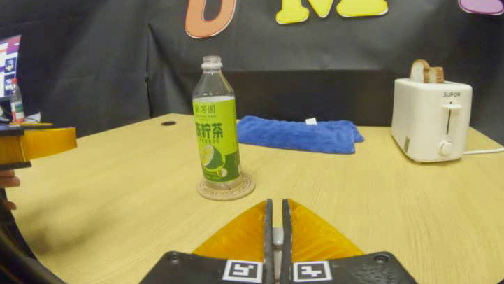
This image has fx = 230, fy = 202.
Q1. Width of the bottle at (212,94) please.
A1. The bottle at (212,94): about 5.6 centimeters.

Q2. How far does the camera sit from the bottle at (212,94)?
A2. About 28.9 centimeters from the camera.

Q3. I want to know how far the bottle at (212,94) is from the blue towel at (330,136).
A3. It comes to 34.8 centimeters.

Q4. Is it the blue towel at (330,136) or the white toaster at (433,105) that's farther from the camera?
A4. The blue towel.

